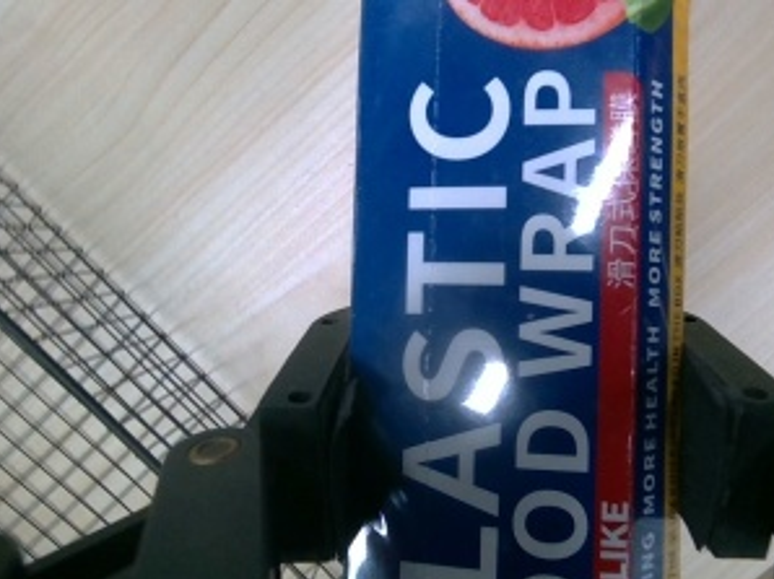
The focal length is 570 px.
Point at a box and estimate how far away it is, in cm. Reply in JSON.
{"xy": [515, 344], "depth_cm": 8.0}
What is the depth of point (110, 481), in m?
0.272
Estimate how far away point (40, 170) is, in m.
0.251
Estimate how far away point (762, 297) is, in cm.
26.1
